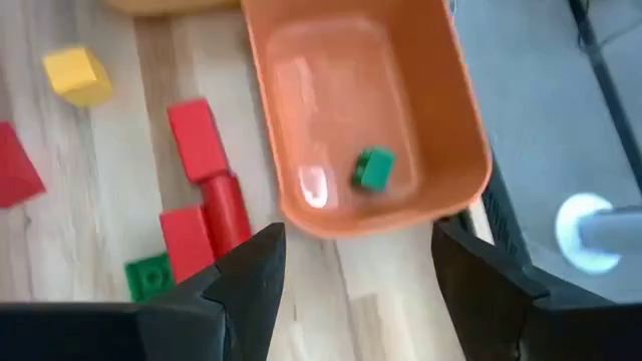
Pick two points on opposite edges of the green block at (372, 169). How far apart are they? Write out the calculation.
True span ≈ 3.6 cm
Edges: (368, 191), (378, 147)
Span in the image = sqrt((378 - 368)^2 + (191 - 147)^2) = 45 px
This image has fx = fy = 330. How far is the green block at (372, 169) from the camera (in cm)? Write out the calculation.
Distance from the camera = focal length * true span / span in the image = 330 * 3.6 / 45 = 26.4 cm
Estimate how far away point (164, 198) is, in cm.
26.1
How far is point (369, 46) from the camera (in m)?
0.30
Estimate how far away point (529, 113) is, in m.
1.35
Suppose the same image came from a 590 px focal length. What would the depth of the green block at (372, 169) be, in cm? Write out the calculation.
Distance from the camera = focal length * true span / span in the image = 590 * 3.6 / 45 = 47.2 cm
